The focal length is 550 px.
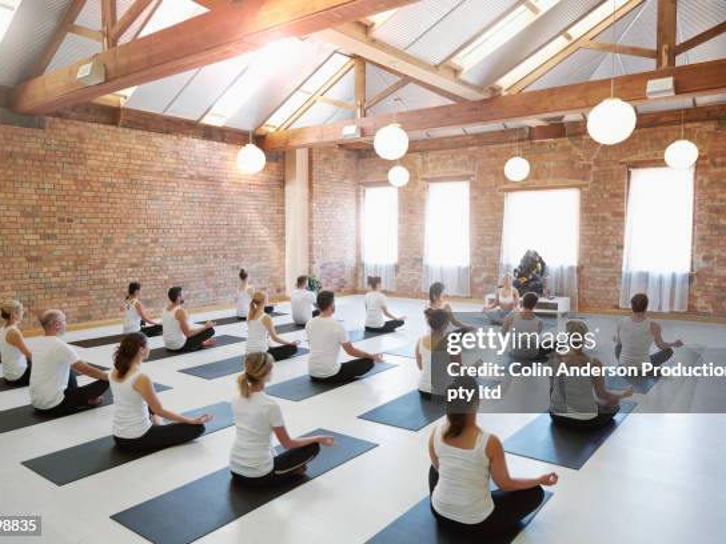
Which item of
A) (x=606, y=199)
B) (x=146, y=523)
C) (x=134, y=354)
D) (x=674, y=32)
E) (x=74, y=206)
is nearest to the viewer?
(x=146, y=523)

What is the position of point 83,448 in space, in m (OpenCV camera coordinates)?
(-1.69, 1.07, 3.27)

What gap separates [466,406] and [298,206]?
8168mm

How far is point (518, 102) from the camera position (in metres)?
6.48

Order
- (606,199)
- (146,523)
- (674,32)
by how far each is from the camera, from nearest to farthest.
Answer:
(146,523), (674,32), (606,199)

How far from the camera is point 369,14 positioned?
11.8ft

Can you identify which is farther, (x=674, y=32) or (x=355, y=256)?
(x=355, y=256)

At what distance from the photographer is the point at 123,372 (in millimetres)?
3045

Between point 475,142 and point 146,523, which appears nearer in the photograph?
point 146,523

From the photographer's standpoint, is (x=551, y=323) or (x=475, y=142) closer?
(x=551, y=323)

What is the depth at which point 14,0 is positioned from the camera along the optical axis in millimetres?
5489

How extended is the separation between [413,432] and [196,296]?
5.85 metres

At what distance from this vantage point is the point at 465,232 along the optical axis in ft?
32.3

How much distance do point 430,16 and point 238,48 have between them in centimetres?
253

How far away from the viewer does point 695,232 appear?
7809 mm

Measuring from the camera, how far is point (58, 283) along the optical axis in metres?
6.91

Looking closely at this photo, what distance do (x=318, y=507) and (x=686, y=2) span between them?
262 inches

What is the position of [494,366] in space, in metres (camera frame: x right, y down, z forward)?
(1.29, 0.93, 5.39)

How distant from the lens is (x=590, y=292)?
8.67 metres

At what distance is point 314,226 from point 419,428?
6920 mm

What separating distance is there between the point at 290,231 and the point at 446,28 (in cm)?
485

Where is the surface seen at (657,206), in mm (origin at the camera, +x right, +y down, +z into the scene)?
(4308, -968, 8039)

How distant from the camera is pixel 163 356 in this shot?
5620 millimetres
